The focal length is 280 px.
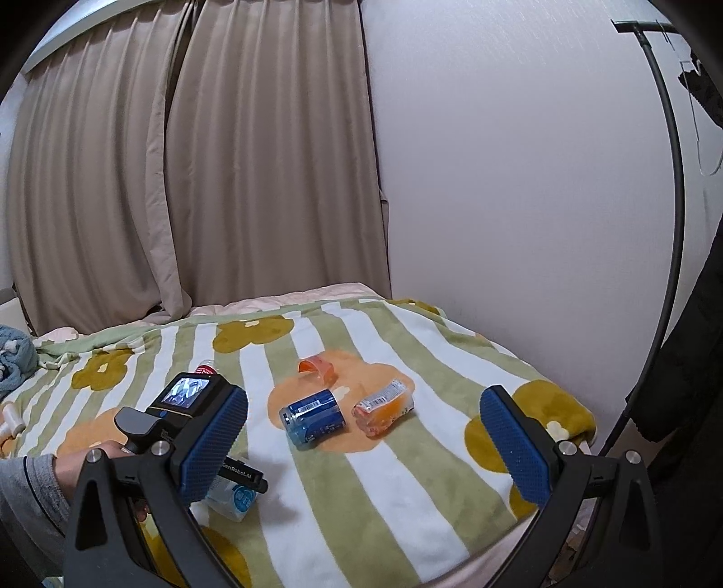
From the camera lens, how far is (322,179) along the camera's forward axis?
3.866 ft

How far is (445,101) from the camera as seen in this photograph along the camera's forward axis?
701 mm

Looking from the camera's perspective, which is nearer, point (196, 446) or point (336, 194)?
point (196, 446)

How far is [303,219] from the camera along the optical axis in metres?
1.191

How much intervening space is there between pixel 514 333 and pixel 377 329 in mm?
389

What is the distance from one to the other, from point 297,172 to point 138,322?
0.955 metres

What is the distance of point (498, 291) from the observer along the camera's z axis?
0.725 meters

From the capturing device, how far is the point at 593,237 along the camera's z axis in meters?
0.421

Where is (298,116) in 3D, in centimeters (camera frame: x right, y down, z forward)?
(-29.3, -88.1, 102.2)

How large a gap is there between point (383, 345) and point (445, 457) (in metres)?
0.335

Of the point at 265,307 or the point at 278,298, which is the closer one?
the point at 265,307

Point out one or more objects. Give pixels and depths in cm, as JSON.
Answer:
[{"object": "wall", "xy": [519, 180], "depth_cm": 56.7}]

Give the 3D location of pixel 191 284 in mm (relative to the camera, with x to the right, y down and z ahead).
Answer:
(-767, -111, 1077)

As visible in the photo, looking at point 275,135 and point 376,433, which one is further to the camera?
point 275,135

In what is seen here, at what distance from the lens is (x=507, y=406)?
92 millimetres

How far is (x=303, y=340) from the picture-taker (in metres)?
0.660

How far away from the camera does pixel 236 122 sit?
0.959m

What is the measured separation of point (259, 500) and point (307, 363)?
0.303 metres
